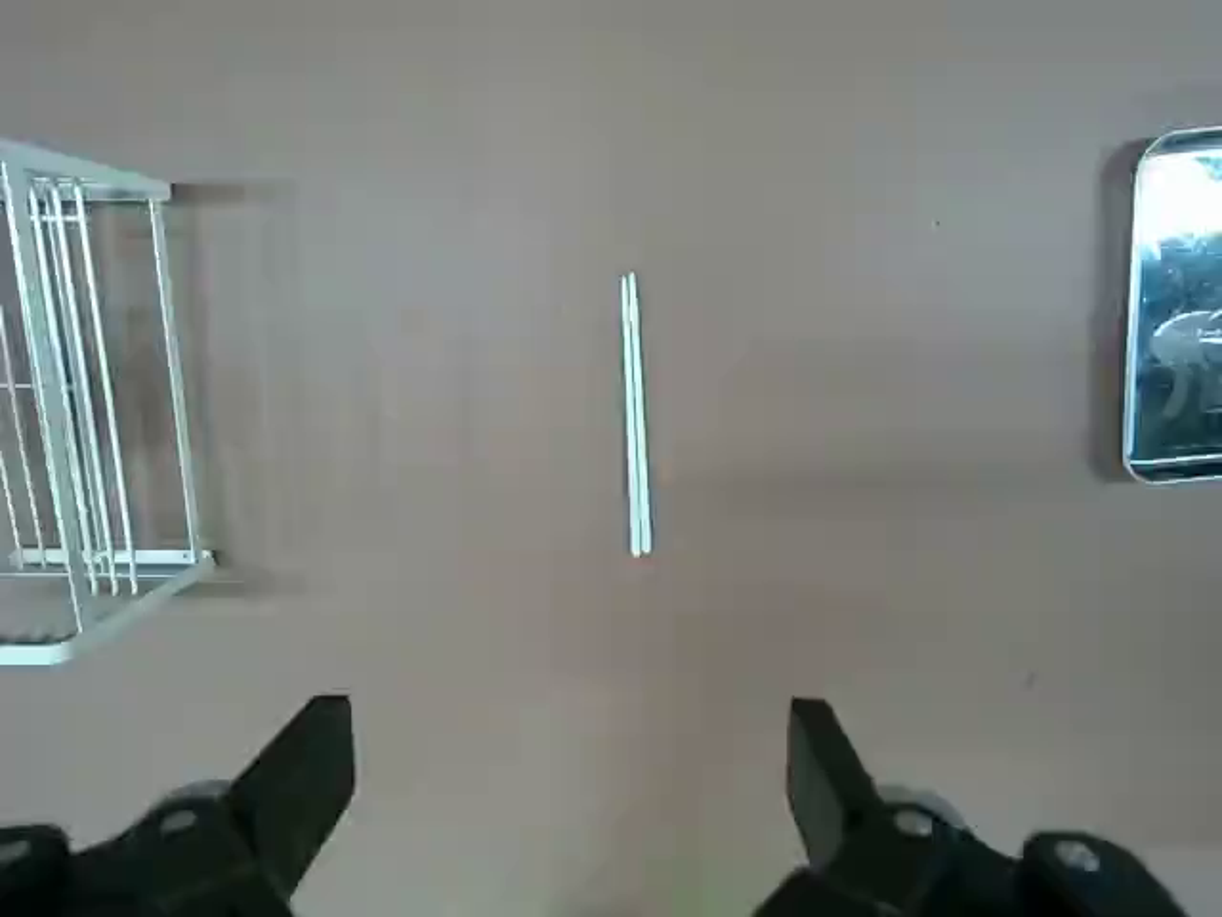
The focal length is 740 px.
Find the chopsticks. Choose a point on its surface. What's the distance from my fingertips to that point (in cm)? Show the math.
Where the fingertips would meet: pixel (575, 709), depth ≈ 15.6 cm
Chopsticks: pixel (632, 415), depth ≈ 60.3 cm
Ahead = object depth - fingertip depth = 60.3 - 15.6 = 44.7 cm
Right of the fingertips ≈ 2.3 cm
Down from the fingertips ≈ -9.4 cm
Distance = √(ahead² + right² + down²) = √(44.7² + 2.3² + (-9.4)²) = 45.7 cm
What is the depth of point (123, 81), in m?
0.56
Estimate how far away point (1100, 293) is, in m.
0.58
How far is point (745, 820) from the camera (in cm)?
67.6
